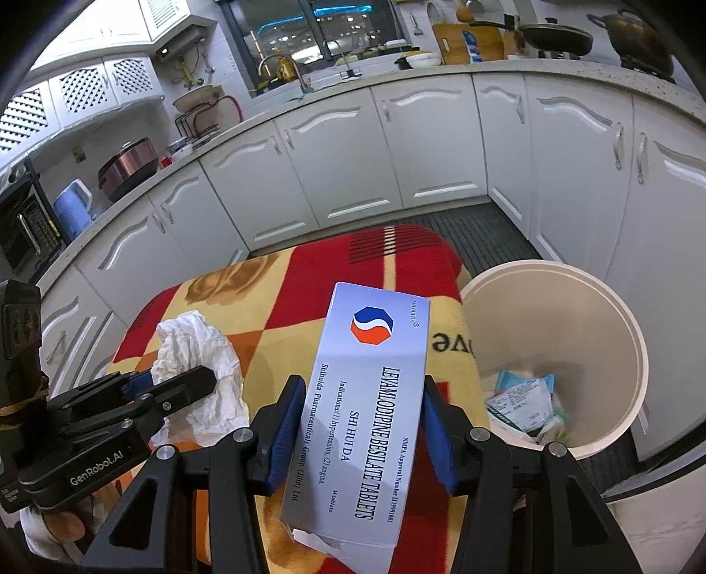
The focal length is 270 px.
**Is the point at (519, 316) at a shallower depth than the point at (341, 177)?
a: Yes
b: No**
a: Yes

**The point at (527, 306) closer than 20 cm to the lens?
a: Yes
b: No**
b: No

**Which object, the point at (246, 346) or the point at (235, 310), has more distance to the camera?
a: the point at (235, 310)
b: the point at (246, 346)**
a: the point at (235, 310)

**Give me the depth of the point at (442, 330).
a: 12.3 cm
b: 21.2 cm**
b: 21.2 cm

**From where this photo was taken, how far away is the point at (192, 174)?
a: 479.7 cm
b: 103.9 cm
c: 223.3 cm
d: 1030.6 cm**
b: 103.9 cm

**So how far is the point at (246, 346) from the point at (527, 306)?
a: 77.4 cm
b: 38.8 cm
c: 19.5 cm**
b: 38.8 cm

**Estimate the true distance between the point at (192, 174) and the point at (519, 316).
a: 204.5 cm
b: 292.0 cm
c: 143.2 cm
d: 416.9 cm**
c: 143.2 cm

